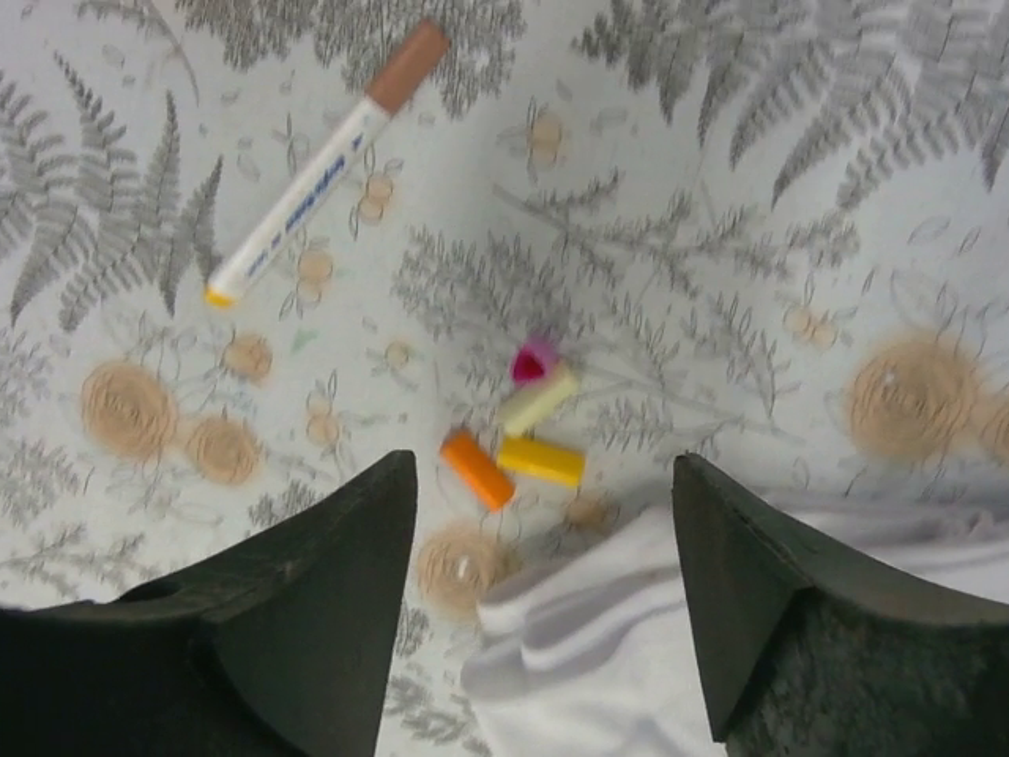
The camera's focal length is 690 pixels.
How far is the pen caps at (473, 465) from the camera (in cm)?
24.9
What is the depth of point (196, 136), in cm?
23.9
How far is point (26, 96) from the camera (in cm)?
24.3
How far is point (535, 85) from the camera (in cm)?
22.4
